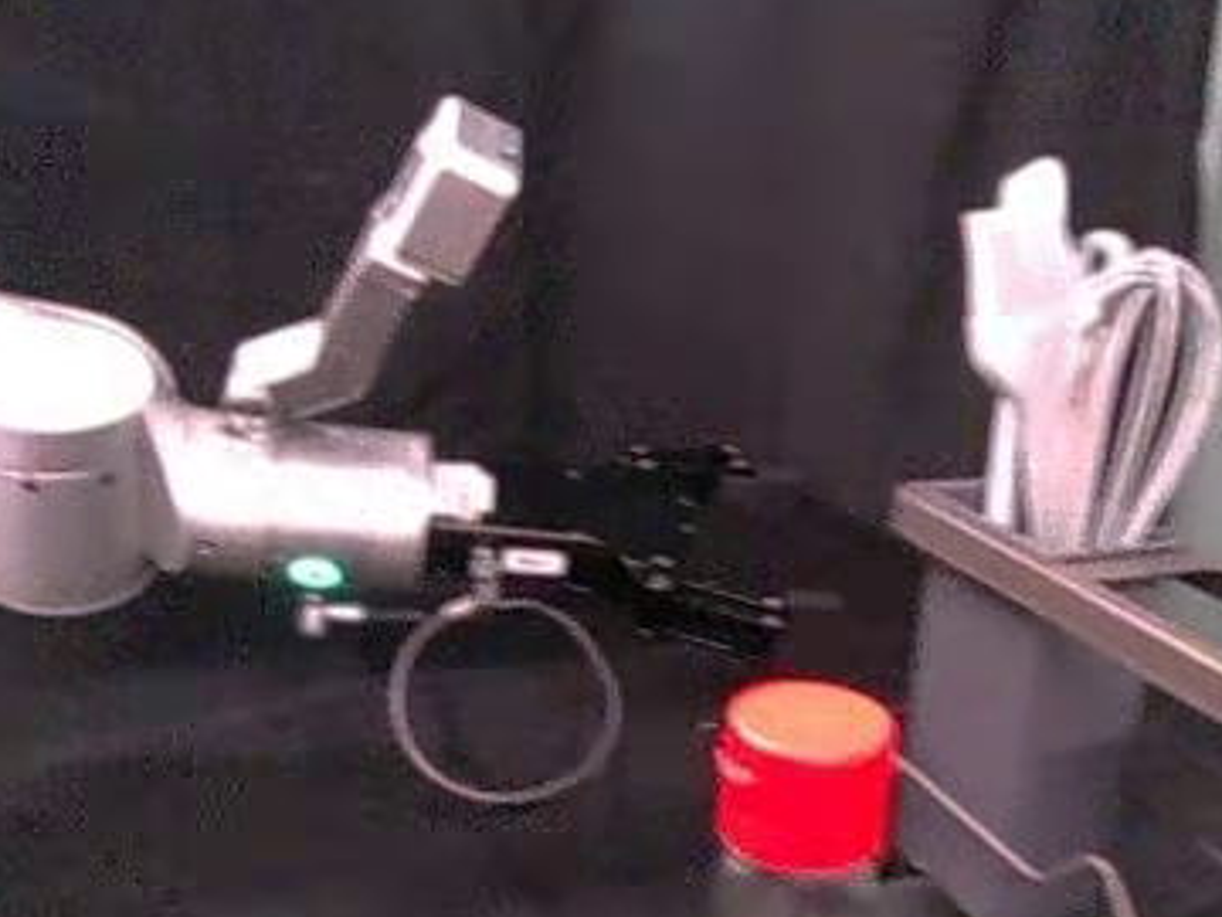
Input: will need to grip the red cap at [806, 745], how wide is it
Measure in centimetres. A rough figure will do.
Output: I'd estimate 3 centimetres.
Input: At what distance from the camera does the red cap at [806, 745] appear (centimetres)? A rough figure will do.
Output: The camera is 22 centimetres from the red cap at [806, 745].
